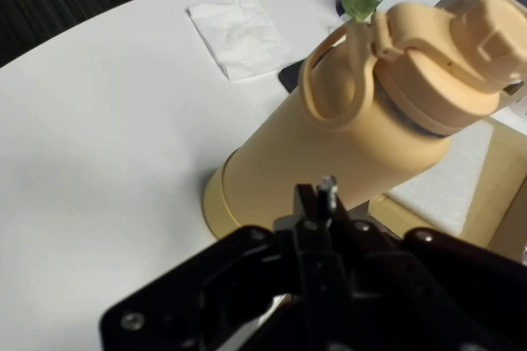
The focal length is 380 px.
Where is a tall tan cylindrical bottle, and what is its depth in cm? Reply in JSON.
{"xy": [411, 79], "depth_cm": 17.2}
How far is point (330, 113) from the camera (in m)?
0.197
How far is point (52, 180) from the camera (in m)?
0.301
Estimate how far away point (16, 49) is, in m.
1.122
